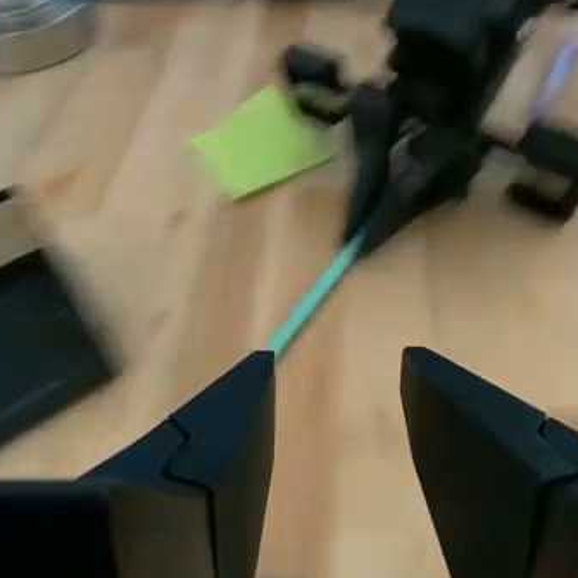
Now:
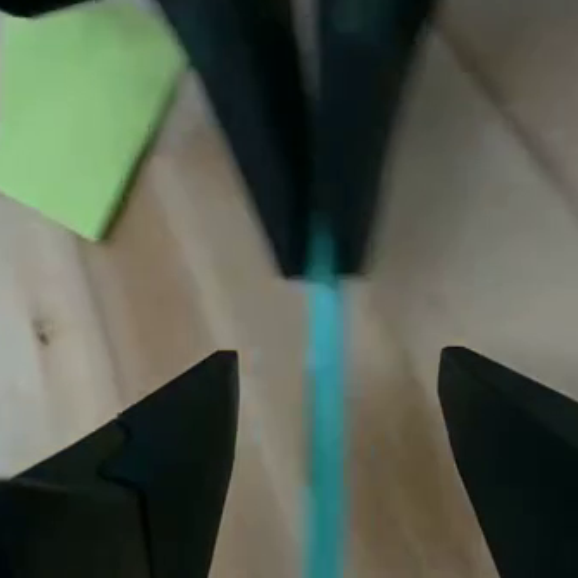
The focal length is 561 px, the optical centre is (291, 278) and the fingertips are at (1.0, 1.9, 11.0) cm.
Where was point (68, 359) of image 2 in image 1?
[183, 235]
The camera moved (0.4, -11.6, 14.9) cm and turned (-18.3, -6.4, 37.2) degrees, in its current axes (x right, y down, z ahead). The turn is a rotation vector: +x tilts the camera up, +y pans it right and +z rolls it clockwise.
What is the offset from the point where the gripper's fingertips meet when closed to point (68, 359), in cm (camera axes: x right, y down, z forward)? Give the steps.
In image 1: (183, 235)
Lens distortion: small
Corrected for the turn = (183, 235) rotated by (18.3, 6.4, -37.2) degrees = (177, 119)
Shift in y = 119 - 359 = -240 px
Pixels from centre = 119 - 278 = -159 px
Depth = (focal length * move down - pixels from centre * move ahead) / shift = (561 * (-11.6) - (-159) * 14.9) / (-240) = (-6507.6 - (-2369.1)) / (-240) = -4138.5 / (-240) = 17.2 cm
Right of the camera = (x - centre x) * depth / focal length = (68 - 291) * 17.2 / 561 = -6.8 cm
Down from the camera = (y - centre y) * depth / focal length = (359 - 278) * 17.2 / 561 = 2.5 cm
Offset = (right, down, depth) - fingertips = (-6.8, 2.5, 17.2) - (1.0, 1.9, 11.0) = (-7.8, 0.6, 6.2) cm
Between the fingers? no
